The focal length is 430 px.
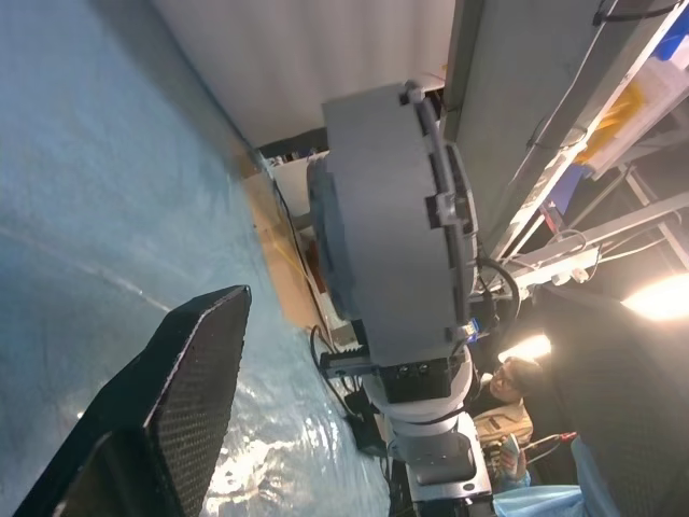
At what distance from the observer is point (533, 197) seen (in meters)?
0.647

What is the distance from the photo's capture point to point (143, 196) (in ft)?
1.060

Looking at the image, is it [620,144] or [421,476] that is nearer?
[421,476]

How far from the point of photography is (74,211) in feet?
0.742

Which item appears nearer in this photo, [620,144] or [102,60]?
[102,60]

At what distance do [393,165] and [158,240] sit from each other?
0.259 m

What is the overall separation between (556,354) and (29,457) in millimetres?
168

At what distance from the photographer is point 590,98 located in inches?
15.95

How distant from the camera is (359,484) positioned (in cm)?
68.1

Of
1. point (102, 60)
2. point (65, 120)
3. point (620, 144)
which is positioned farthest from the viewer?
point (620, 144)

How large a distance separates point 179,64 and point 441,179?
24.67 inches

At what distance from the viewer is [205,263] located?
39.9 centimetres

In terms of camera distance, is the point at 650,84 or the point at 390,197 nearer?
the point at 390,197

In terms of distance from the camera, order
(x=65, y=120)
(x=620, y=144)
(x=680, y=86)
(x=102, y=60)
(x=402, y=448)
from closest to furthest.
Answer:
(x=65, y=120), (x=402, y=448), (x=102, y=60), (x=680, y=86), (x=620, y=144)

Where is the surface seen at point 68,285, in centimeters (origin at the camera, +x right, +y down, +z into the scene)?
(-13.0, 1.1, 19.6)

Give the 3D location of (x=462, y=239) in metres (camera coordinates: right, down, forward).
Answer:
(0.031, -0.006, 0.112)

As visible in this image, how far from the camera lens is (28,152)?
0.209 m

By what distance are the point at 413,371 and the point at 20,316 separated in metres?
0.175

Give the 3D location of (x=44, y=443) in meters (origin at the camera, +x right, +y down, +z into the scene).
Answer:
(-0.108, 0.065, 0.149)

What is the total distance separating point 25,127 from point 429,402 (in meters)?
0.265

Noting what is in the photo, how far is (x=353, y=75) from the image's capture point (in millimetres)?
802

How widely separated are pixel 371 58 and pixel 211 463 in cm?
80.9

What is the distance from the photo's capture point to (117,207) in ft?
0.905
